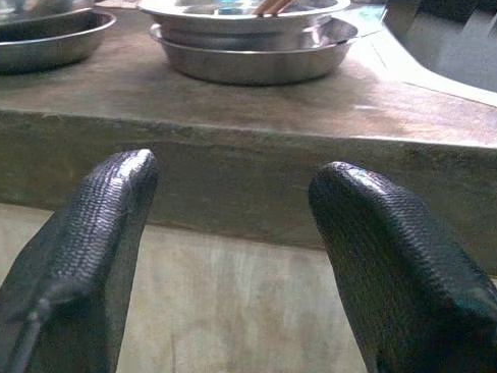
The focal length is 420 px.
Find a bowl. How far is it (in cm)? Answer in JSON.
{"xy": [56, 41], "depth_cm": 32.4}
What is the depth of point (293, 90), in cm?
28.7
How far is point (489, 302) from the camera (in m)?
0.056
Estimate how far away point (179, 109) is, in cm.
26.1
